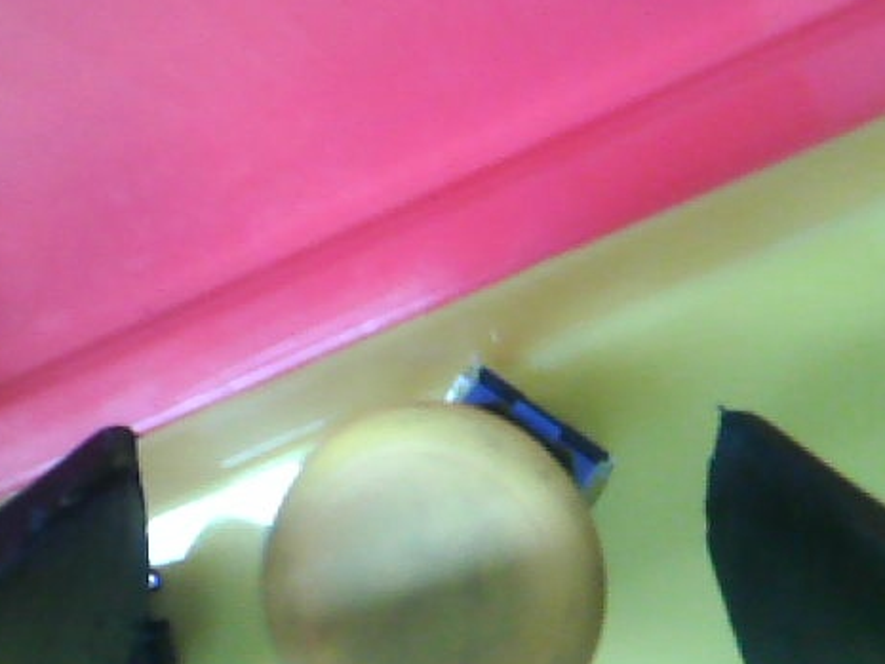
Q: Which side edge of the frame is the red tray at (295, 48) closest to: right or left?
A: left
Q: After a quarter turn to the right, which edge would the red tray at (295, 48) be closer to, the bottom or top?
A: top
